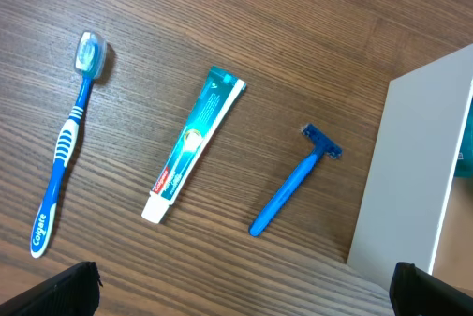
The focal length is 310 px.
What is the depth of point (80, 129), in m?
0.25
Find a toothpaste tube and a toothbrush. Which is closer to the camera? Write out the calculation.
Toothpaste tube: pixel (224, 87), depth ≈ 26.3 cm
Toothbrush: pixel (91, 52), depth ≈ 23.6 cm
Comparison: 23.6 < 26.3
Answer: toothbrush
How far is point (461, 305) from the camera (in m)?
0.07
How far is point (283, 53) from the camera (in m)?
0.28
